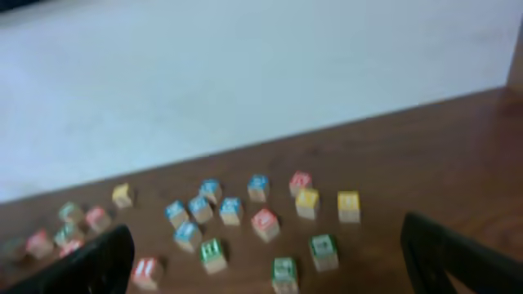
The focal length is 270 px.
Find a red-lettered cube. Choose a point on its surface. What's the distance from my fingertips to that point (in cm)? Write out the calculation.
Where the fingertips would meet: pixel (258, 243), depth ≈ 9.5 cm
Red-lettered cube: pixel (265, 224), depth ≈ 40.1 cm
Ahead = object depth - fingertip depth = 40.1 - 9.5 = 30.6 cm
Right of the fingertips ≈ 1.1 cm
Down from the fingertips ≈ 8.5 cm
Total distance = √(ahead² + right² + down²) = √(30.6² + 1.1² + 8.5²) = 31.8 cm
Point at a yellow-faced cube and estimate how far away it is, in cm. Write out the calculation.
Position in the image: (347, 197)
Opposite edges: (348, 191), (348, 221)
Apparent span = 221 - 191 = 30 px
Actual span ≈ 4.6 cm
Distance = focal length · actual span / apparent span = 270 · 4.6 / 30 = 41.4 cm
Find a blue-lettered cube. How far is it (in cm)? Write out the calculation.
Position in the image: (231, 209)
Opposite edges: (231, 198), (231, 224)
Apparent span = 224 - 198 = 26 px
Actual span ≈ 4.5 cm
Distance = focal length · actual span / apparent span = 270 · 4.5 / 26 = 46.7 cm
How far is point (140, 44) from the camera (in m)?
0.502
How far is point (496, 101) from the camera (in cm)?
56.7
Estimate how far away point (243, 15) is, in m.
0.489
